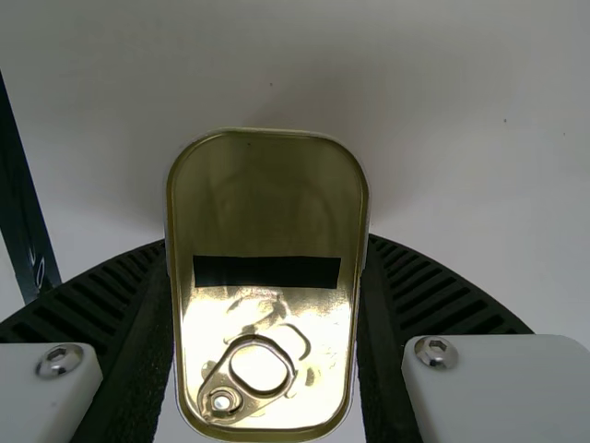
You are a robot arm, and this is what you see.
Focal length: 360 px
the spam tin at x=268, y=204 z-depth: 3.8 inches
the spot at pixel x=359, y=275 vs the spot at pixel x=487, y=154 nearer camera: The spot at pixel x=359, y=275
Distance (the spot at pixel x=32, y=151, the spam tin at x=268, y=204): 4.3 inches
